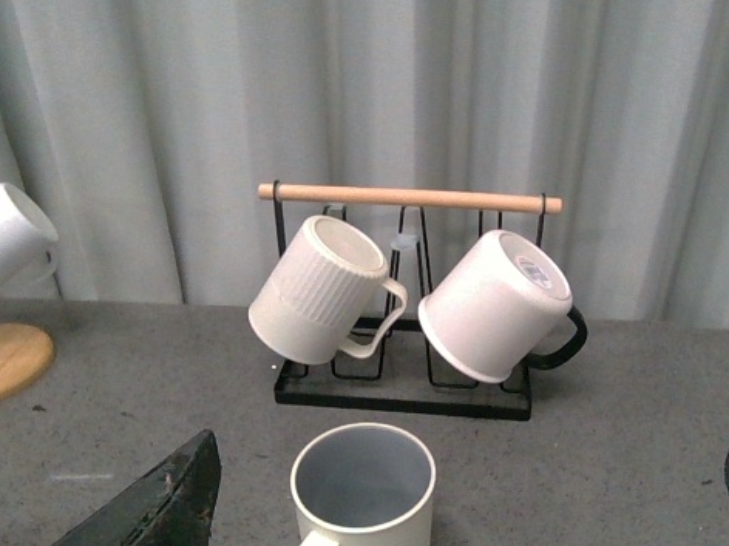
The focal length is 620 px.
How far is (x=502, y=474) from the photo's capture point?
1.517 feet

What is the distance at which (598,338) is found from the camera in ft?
2.072

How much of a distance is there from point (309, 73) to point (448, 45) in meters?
0.134

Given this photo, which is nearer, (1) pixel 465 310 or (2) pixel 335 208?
(1) pixel 465 310

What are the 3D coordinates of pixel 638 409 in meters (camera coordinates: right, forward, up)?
(0.244, 0.523, -0.122)

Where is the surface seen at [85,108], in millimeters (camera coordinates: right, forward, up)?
(-255, 593, 151)

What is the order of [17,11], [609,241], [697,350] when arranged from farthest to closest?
[609,241], [697,350], [17,11]

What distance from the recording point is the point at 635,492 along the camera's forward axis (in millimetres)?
439

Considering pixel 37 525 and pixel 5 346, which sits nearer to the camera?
pixel 37 525

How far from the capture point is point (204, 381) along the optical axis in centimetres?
57.9

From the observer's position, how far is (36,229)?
548mm

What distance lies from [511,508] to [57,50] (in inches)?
21.27

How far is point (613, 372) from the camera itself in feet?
1.884

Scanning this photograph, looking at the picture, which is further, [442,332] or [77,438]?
[77,438]

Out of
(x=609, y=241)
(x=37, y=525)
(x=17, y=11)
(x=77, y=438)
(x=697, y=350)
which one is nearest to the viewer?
(x=37, y=525)

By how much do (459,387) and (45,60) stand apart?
1.531ft

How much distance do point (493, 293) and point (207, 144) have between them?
33.6 centimetres

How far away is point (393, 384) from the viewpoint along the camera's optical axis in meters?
0.562

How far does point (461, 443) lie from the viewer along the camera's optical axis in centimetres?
49.6

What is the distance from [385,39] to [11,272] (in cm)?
38.9

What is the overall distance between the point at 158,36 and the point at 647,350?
1.846ft

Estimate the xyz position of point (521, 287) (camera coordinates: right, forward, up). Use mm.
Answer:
(112, 433, -11)

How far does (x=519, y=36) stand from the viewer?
565 mm
